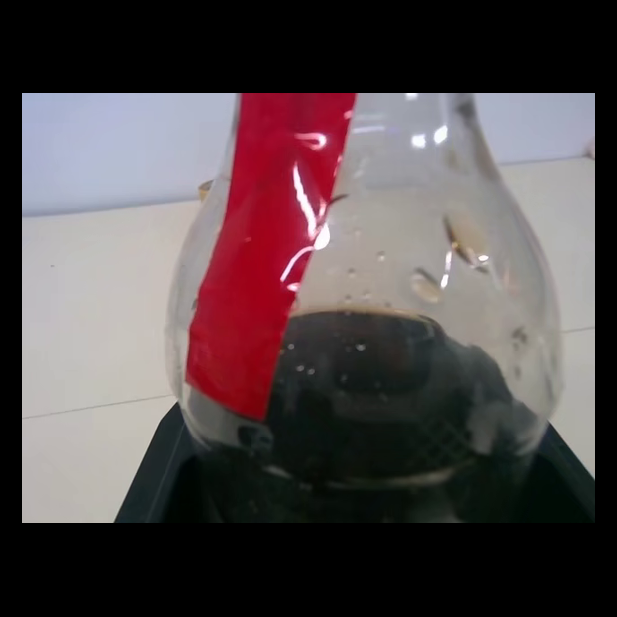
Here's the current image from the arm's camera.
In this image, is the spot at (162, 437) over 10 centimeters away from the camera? No.
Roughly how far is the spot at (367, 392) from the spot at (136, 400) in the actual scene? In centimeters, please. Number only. 16.4
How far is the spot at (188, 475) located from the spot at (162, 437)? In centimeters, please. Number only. 1.1
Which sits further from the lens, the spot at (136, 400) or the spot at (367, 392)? spot at (136, 400)
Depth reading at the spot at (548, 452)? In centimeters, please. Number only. 6.6
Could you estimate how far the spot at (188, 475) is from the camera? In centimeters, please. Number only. 6.2
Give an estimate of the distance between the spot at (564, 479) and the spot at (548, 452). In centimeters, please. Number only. 0.5
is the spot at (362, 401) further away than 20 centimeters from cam No.
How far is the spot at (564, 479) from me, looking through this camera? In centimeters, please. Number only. 6.2
